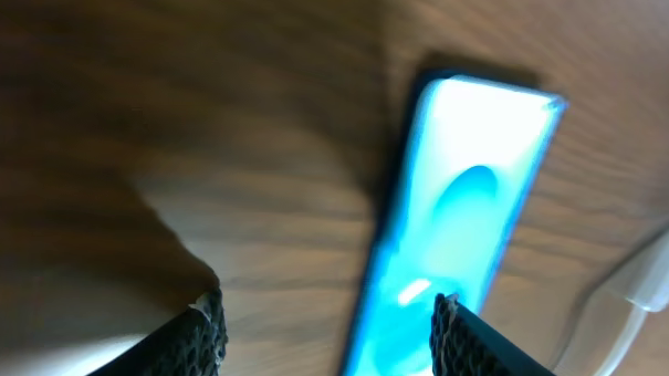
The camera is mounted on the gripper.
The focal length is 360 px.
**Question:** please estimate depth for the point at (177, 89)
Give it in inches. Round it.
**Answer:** The camera is 3 in from the point at (177, 89).

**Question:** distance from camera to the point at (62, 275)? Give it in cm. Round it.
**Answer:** Approximately 7 cm.

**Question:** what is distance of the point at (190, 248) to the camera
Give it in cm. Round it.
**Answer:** Estimated at 8 cm.

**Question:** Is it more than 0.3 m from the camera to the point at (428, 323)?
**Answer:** no

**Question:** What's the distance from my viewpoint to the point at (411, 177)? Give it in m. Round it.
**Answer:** 0.11 m, roughly.

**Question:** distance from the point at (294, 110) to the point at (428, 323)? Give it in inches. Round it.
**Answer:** I get 4 in.

